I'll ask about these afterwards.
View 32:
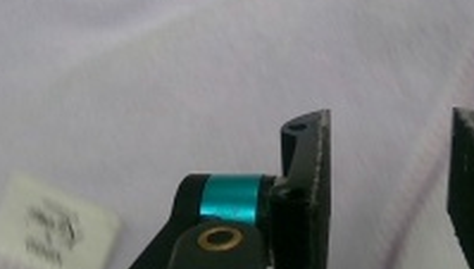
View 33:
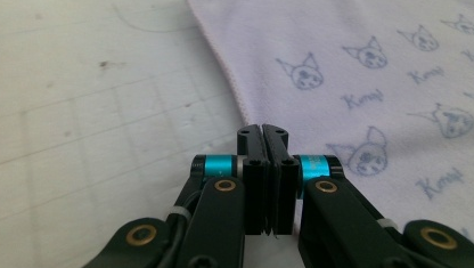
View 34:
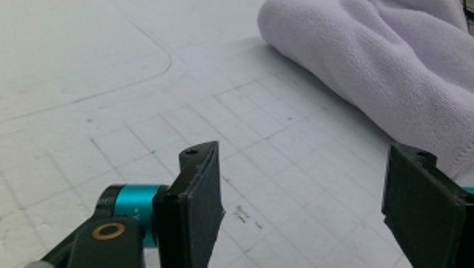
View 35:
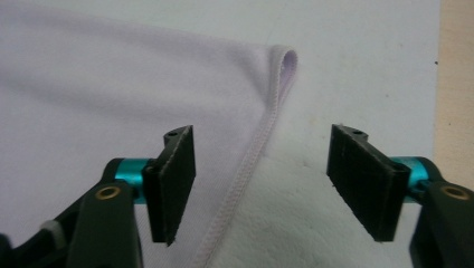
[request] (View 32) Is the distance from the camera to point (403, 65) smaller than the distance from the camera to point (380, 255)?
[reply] No.
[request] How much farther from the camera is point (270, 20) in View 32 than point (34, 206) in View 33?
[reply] 5.0 inches.
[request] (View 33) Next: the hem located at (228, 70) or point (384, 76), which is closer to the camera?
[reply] The hem located at (228, 70).
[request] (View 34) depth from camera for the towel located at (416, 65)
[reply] 8.2 inches.
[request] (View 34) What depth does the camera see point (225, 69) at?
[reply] 9.8 inches.
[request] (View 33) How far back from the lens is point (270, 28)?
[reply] 6.5 inches.
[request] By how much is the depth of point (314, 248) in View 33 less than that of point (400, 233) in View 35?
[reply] 1.8 inches.
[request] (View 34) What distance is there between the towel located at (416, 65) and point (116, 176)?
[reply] 7.3 inches.
